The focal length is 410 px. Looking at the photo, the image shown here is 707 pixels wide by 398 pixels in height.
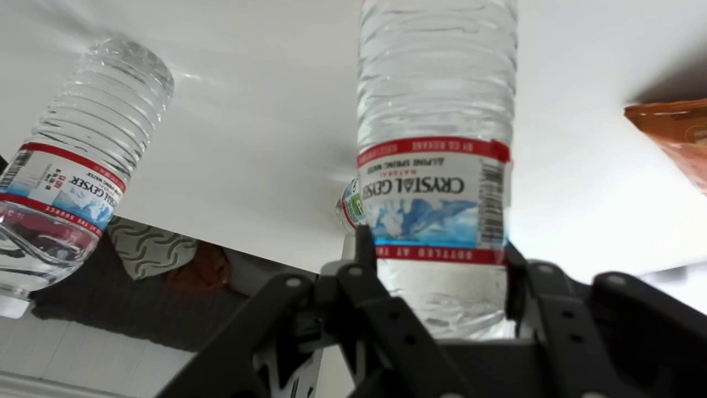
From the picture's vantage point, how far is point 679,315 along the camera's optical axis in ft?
0.333

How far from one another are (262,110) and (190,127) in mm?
94

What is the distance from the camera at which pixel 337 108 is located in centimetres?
32.7

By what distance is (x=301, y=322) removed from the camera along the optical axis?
113 millimetres

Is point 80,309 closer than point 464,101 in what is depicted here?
No

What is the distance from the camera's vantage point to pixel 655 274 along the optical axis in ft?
1.597

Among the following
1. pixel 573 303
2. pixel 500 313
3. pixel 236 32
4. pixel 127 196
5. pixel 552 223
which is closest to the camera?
pixel 573 303

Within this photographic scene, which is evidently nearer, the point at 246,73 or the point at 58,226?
the point at 58,226

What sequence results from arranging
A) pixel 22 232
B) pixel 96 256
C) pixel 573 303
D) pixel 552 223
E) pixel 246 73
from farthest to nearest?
1. pixel 96 256
2. pixel 552 223
3. pixel 246 73
4. pixel 22 232
5. pixel 573 303

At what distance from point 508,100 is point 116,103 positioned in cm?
26.1

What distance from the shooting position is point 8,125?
46.1cm

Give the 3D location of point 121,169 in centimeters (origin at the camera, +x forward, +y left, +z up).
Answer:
(28.1, 16.3, 2.3)

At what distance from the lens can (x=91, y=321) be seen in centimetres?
154.3

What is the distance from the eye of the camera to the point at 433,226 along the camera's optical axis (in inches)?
5.65

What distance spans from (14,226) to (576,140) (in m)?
0.377

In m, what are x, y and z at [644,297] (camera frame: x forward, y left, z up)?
(0.109, -0.077, -0.026)

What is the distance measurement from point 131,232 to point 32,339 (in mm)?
721

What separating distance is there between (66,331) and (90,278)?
0.412m

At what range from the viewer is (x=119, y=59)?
292mm

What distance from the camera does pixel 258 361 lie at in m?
0.090

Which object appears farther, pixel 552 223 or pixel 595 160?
pixel 552 223

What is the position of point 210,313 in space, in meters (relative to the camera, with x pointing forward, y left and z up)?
(1.666, 0.601, -0.458)

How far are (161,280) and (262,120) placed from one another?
57.46 inches
